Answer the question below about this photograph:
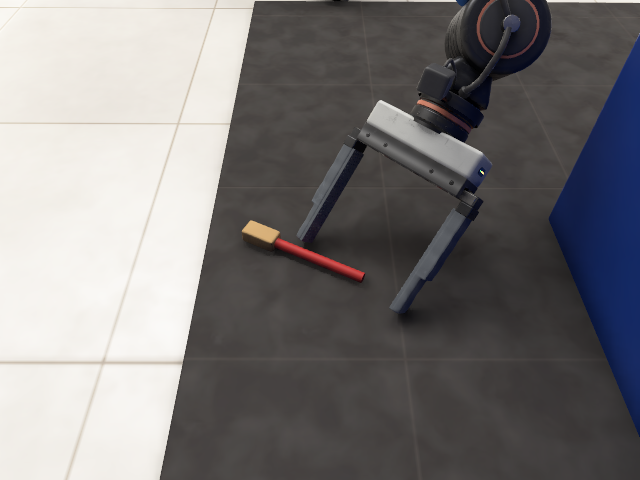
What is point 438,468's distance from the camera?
42.9 centimetres

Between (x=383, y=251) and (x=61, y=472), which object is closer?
(x=61, y=472)

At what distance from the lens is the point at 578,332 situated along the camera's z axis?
519 mm

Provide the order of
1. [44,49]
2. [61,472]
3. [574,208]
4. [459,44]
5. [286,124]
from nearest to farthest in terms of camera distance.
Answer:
[61,472] < [459,44] < [574,208] < [286,124] < [44,49]

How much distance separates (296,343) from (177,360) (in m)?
0.120

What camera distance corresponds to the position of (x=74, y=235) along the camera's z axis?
61.6 centimetres

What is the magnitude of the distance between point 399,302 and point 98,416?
1.003 ft

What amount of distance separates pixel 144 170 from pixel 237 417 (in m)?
0.389

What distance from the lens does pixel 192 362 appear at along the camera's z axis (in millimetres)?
494

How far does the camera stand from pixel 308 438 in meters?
0.446

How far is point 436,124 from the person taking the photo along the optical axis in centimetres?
49.0

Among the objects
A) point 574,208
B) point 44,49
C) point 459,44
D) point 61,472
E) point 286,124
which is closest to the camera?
point 61,472

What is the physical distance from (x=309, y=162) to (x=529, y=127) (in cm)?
33.9

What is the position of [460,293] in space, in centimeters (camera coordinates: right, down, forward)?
(15.4, 5.9, 55.1)

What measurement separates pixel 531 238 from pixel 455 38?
0.844 feet

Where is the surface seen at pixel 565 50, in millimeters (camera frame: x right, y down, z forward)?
(443, -342, 908)

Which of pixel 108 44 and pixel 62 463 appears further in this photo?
pixel 108 44

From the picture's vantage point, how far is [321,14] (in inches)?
39.35

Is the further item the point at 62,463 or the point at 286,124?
the point at 286,124

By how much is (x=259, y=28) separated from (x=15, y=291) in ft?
2.130

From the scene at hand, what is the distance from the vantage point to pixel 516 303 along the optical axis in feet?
1.780

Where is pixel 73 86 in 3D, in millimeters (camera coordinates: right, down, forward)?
(-410, -255, 837)

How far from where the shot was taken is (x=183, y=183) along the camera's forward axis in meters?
0.679
